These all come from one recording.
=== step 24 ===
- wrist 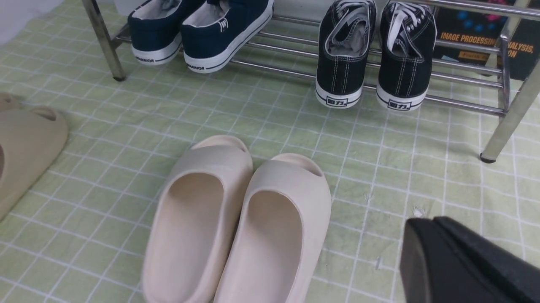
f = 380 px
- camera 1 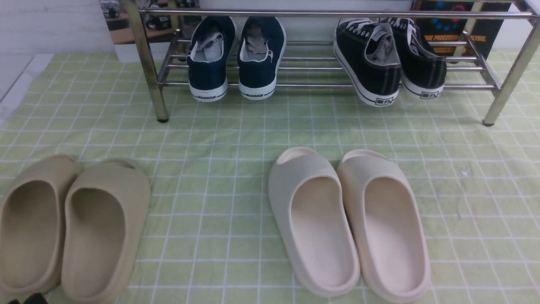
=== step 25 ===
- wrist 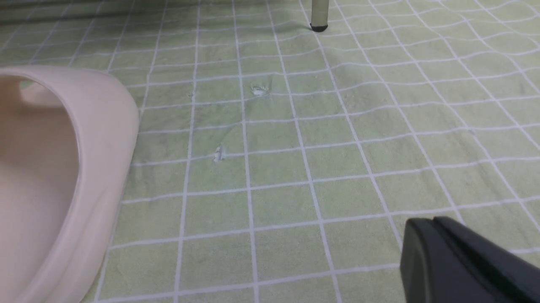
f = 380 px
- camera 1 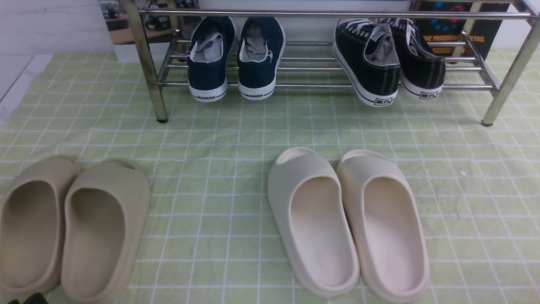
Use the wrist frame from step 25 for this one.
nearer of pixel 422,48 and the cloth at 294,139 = cloth at 294,139
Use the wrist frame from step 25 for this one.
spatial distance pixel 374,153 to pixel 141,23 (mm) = 370
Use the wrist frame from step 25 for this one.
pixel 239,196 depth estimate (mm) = 285
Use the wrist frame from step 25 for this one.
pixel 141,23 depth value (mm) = 513
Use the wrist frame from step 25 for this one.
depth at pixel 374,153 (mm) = 311
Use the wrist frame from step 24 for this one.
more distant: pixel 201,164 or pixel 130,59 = pixel 130,59
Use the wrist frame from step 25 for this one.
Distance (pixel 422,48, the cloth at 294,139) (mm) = 210
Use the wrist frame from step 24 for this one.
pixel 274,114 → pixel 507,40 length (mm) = 399
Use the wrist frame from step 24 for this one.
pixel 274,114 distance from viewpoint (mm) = 654
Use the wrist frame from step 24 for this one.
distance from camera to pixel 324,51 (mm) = 516
